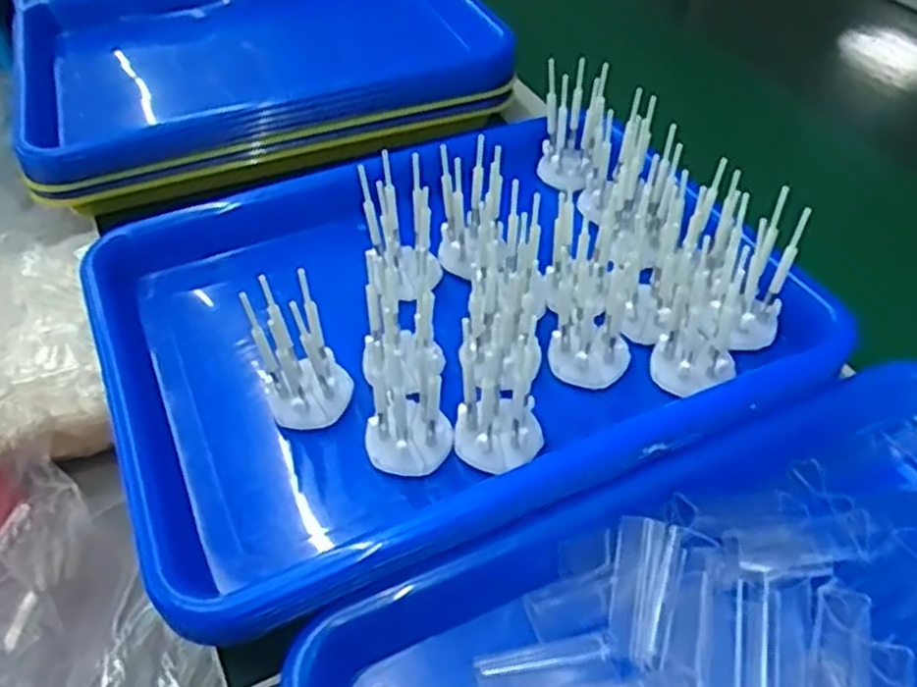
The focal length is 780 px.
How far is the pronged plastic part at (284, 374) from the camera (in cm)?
34.8
